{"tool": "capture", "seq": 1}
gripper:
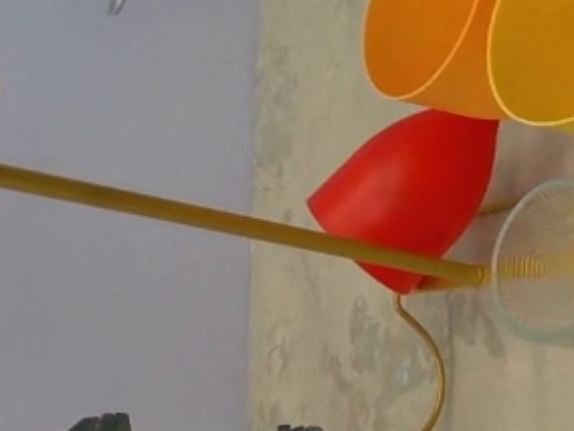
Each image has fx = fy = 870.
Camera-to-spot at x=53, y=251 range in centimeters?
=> 76.3 cm
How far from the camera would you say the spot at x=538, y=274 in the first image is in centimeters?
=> 37.2 cm
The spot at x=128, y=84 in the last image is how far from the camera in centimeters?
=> 85.1 cm
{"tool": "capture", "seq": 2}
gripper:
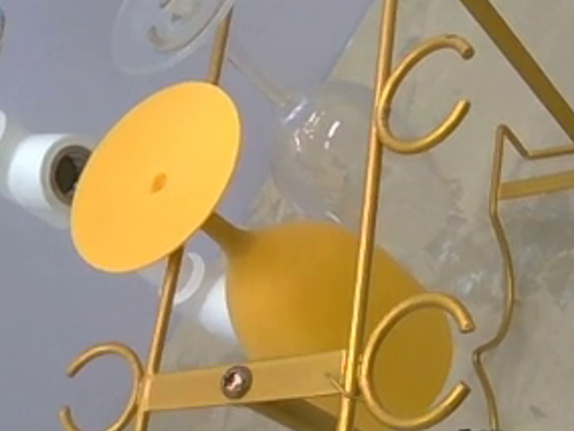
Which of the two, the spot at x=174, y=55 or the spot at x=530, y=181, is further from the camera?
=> The spot at x=530, y=181
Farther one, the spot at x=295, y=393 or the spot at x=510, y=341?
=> The spot at x=510, y=341
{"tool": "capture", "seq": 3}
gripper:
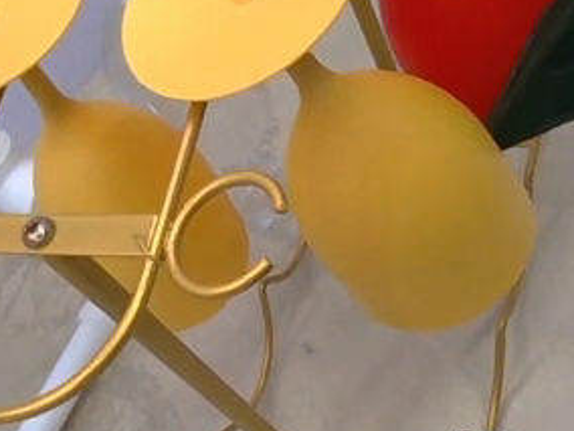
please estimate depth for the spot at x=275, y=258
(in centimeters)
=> 60.1 cm
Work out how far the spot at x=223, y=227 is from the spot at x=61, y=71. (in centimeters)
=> 40.6 cm
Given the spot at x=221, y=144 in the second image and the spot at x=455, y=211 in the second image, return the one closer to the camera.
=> The spot at x=221, y=144 in the second image
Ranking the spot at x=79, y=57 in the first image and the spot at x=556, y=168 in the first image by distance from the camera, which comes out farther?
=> The spot at x=79, y=57 in the first image
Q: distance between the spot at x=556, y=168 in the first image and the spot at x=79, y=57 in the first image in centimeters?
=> 48.9 cm
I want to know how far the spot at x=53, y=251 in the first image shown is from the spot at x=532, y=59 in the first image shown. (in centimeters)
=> 52.8 cm
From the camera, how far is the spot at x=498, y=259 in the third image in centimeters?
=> 32.6 cm
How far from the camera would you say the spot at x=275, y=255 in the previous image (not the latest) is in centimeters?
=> 34.2 cm
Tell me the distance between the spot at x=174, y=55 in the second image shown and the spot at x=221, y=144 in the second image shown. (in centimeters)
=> 5.5 cm
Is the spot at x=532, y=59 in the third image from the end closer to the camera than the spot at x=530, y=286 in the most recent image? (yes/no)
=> Yes
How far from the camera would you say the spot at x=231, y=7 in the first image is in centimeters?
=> 94.1 cm
